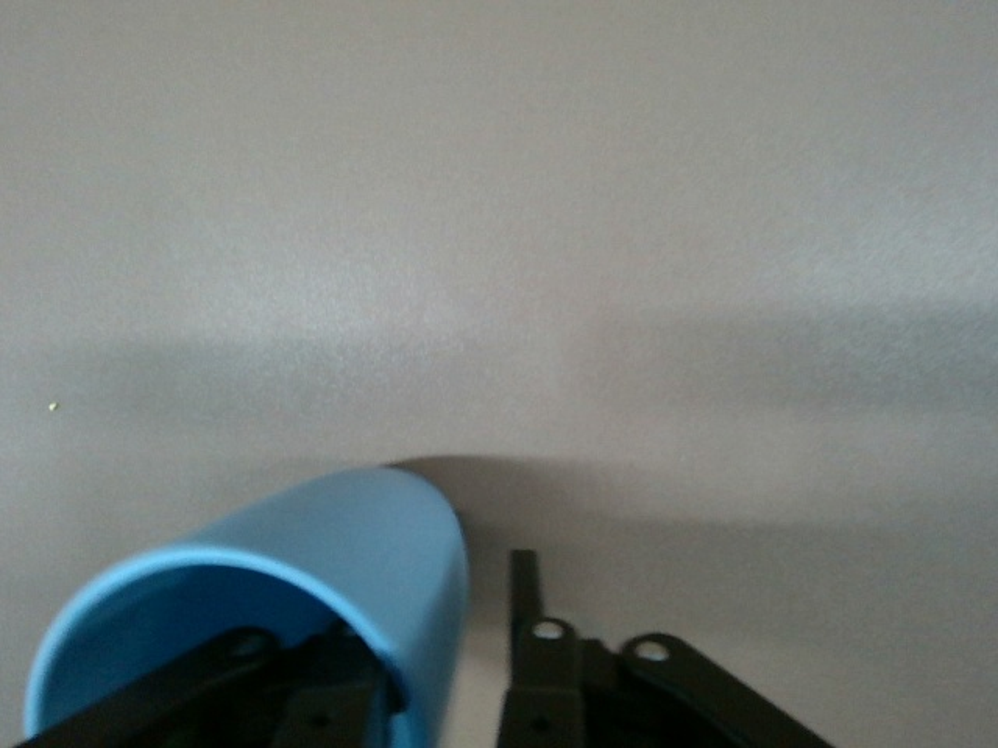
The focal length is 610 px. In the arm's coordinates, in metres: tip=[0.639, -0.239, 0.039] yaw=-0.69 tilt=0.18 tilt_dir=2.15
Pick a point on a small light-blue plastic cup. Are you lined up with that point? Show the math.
Small light-blue plastic cup: at (359, 546)
Where the gripper would land: (465, 609)
Gap right in the picture ≈ -0.014 m
Gap up in the picture ≈ 0.028 m
Picture right, in the arm's axes = (cos(yaw), sin(yaw)) = (cos(-0.69), sin(-0.69)) = (0.771, -0.637)
Picture up, in the arm's axes = (-sin(yaw), cos(yaw)) = (0.637, 0.771)
Move = gap right · picture right + gap up · picture up = -0.014 · (0.771, -0.637) + 0.028 · (0.637, 0.771) = (0.007, 0.031) m
Target = tip + move = (0.639, -0.239) + (0.007, 0.031) = (0.646, -0.208) m
Distance to move = √(0.007² + 0.031²) = 0.032 m
Lined up (within 0.02 m)? 0.032 ≥ 0.02, so no
